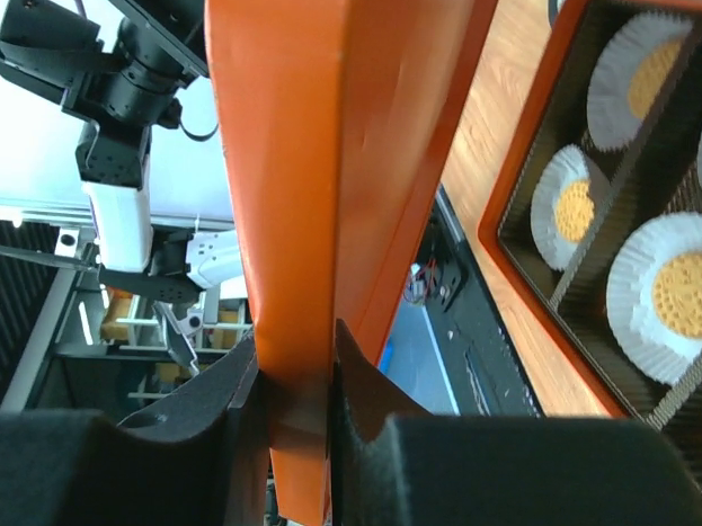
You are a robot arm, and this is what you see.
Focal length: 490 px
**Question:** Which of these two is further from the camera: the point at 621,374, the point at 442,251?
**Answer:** point at 442,251

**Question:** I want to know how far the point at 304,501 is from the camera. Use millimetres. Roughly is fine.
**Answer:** 140

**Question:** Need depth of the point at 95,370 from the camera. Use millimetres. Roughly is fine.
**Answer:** 4085

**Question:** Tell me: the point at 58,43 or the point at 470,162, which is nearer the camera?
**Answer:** point at 58,43

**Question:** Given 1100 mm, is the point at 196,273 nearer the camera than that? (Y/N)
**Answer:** Y.

